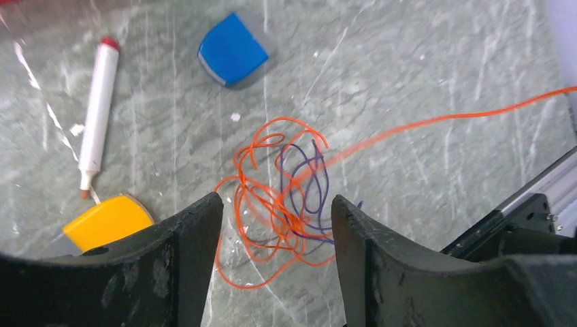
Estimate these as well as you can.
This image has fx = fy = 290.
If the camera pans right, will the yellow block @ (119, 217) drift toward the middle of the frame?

No

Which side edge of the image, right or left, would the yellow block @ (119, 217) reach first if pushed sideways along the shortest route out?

Left

